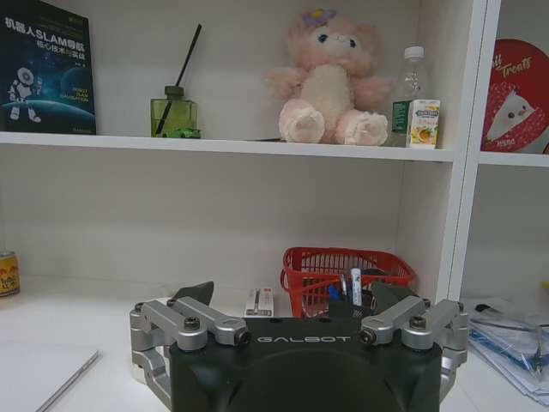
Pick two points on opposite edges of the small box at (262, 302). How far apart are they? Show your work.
Real size ≈ 5.5 cm
Edges: (246, 302), (273, 302)
Size in pixels = 273 − 246 = 27 px
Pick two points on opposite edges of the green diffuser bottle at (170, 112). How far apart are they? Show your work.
Real size ≈ 9.7 cm
Edges: (151, 112), (196, 112)
Size in pixels = 196 − 151 = 45 px
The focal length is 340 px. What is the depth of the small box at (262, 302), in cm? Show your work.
Distance = focal length × real size ÷ size in pixels = 340 × 5.5 ÷ 27 = 69.3 cm
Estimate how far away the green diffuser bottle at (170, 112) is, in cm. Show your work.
Distance = focal length × real size ÷ size in pixels = 340 × 9.7 ÷ 45 = 73.3 cm
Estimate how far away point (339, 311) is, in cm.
51.6
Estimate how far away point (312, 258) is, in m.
0.786
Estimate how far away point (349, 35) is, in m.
0.626
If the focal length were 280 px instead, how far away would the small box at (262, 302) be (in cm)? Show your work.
Distance = focal length × real size ÷ size in pixels = 280 × 5.5 ÷ 27 = 57.0 cm
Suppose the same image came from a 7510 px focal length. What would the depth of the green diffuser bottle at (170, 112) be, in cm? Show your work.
Distance = focal length × real size ÷ size in pixels = 7510 × 9.7 ÷ 45 = 1618.8 cm
